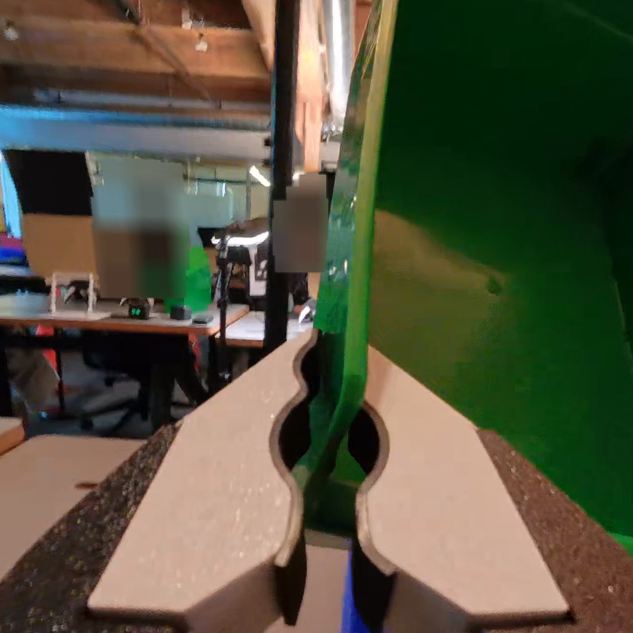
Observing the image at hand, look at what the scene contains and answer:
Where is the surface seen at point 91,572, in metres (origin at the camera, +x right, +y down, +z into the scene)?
(-0.032, 0.037, 0.065)

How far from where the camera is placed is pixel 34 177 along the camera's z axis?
187.4cm

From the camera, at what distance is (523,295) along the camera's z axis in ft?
0.869

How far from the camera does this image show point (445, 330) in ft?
0.779

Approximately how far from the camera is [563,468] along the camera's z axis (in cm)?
21.3

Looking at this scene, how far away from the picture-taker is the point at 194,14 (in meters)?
5.457

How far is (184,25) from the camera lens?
5.443 meters

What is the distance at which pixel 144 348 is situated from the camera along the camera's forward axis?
212.3cm

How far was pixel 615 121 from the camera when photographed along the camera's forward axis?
31.8 centimetres

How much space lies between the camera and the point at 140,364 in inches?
96.27
